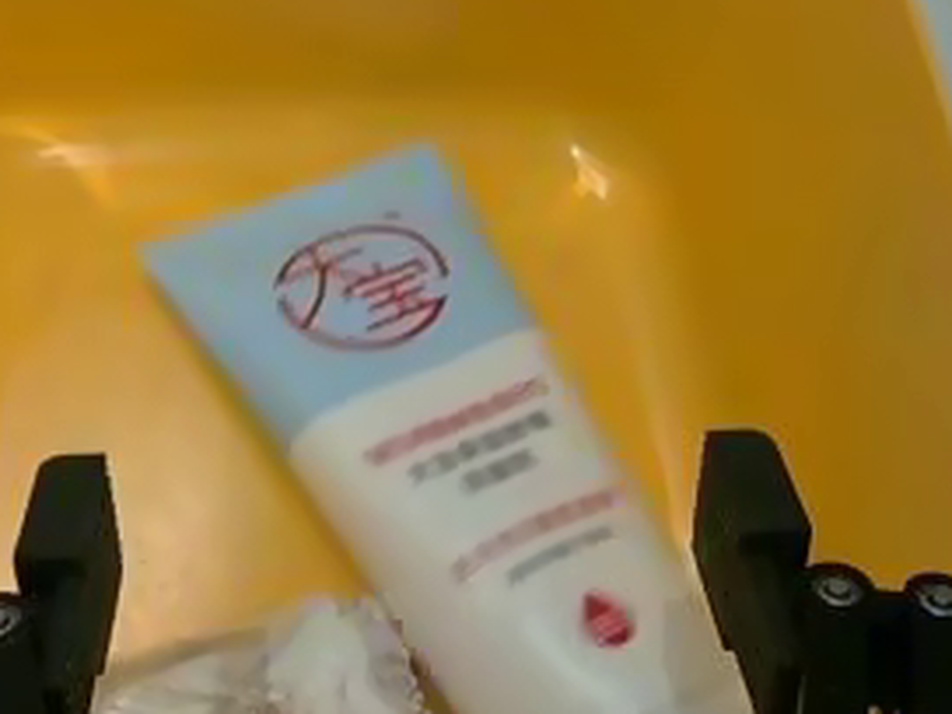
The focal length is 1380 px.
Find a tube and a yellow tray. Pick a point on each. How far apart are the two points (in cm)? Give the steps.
Tube: at (358, 309), depth ≈ 31.2 cm
Yellow tray: at (670, 12), depth ≈ 31.0 cm
Difference in the image plane ≈ 9.7 cm
Depth difference = 31.2 − 31.0 = 0.2 cm
Straight-line distance = √(difference in the image plane² + depth difference²) = √(9.7² + 0.2²) = 9.7 cm
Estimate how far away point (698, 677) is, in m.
0.272
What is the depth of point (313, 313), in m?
0.313
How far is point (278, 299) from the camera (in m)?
0.316
